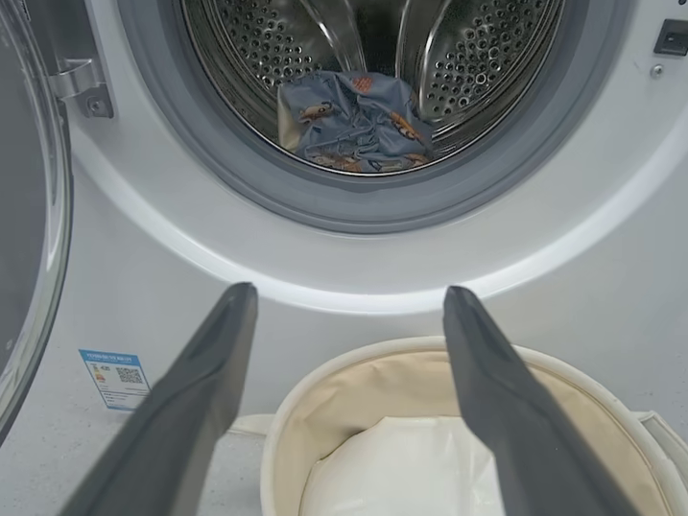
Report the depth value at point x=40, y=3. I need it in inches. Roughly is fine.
Point x=40, y=3 lies at roughly 12 inches from the camera.
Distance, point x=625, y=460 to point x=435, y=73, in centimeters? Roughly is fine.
As the crow flies, point x=625, y=460 to point x=435, y=73 is 52 centimeters.
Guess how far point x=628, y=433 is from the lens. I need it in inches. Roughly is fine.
Looking through the camera, point x=628, y=433 is about 15 inches away.
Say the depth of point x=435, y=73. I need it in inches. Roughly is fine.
The estimated depth of point x=435, y=73 from the camera is 26 inches.
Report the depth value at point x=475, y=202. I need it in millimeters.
The camera sees point x=475, y=202 at a depth of 377 millimeters.
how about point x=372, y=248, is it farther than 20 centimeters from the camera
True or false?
True
